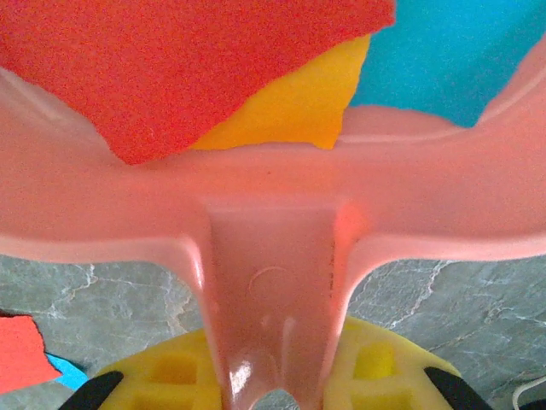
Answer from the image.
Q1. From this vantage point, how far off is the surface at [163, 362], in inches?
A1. The camera is 2.8 in from the surface at [163, 362].

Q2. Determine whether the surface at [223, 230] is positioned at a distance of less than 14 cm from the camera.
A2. Yes.

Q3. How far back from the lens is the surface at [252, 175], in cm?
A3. About 6.7 cm.

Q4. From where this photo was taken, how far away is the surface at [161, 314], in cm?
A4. 12.0 cm from the camera.

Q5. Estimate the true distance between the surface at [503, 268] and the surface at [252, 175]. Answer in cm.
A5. 9.9 cm or so.

